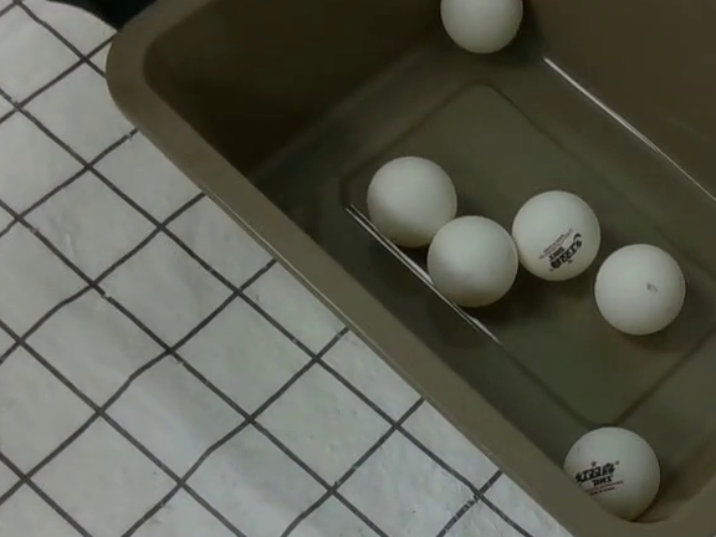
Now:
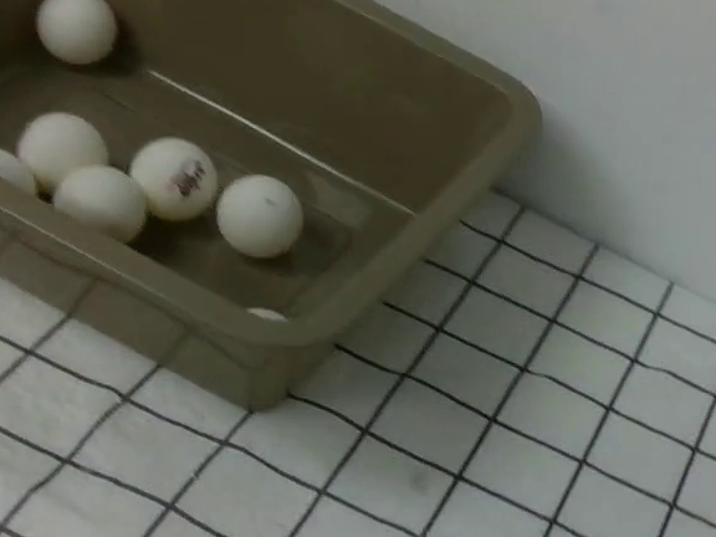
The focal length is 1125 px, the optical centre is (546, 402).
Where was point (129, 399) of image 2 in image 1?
[482, 496]
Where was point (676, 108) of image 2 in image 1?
out of view
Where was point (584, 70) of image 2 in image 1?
out of view
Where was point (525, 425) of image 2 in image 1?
out of view
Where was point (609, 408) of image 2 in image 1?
out of view
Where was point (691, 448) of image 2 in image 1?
out of view
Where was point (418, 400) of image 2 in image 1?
out of view
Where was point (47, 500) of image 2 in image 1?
out of view
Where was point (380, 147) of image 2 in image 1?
out of view
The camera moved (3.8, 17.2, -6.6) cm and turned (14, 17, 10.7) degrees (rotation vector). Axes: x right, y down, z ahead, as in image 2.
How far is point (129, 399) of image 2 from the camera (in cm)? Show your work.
In image 1: (482, 496)
Lens distortion: small
Without the rotation = (482, 496) rotated by (-14, -17, -10.7) degrees = (167, 846)
Disparity in y = 846 - 399 = 447 px
Pixels from centre = 846 - 402 = 444 px
Depth = (focal length × move down - pixels from centre × move ahead) / disparity = (1125 × 17.2 - 444 × (-6.6)) / 447 = (19350 - (-2930.4)) / 447 = 22280.4 / 447 = 49.8 cm
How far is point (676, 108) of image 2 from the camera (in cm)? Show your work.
In image 1: out of view, so can't triangulate
Depth by eye ≈ 56.9 cm
